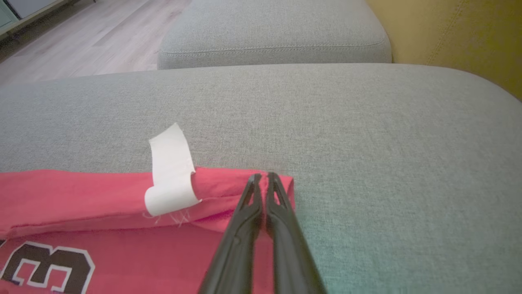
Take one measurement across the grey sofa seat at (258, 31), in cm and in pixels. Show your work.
True span: about 50.1 cm
Edges: (166, 34), (382, 28)
Span in the image = sqrt((382 - 166)^2 + (34 - 28)^2) = 216 px
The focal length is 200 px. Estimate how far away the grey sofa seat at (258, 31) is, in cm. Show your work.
Depth = focal length * true span / span in the image = 200 * 50.1 / 216 = 46.4 cm
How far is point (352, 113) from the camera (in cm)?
21.9
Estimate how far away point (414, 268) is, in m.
0.131
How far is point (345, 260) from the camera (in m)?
0.135
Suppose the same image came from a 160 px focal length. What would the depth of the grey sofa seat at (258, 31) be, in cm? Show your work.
Depth = focal length * true span / span in the image = 160 * 50.1 / 216 = 37.1 cm
